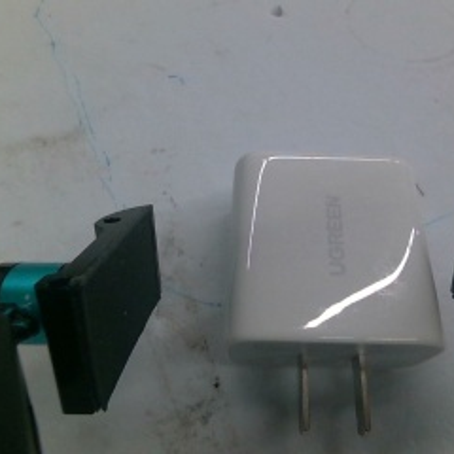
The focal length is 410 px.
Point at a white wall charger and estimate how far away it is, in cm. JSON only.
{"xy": [331, 263], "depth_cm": 8.7}
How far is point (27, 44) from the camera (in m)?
0.16
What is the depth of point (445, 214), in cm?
12.9
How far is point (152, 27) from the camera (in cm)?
16.8
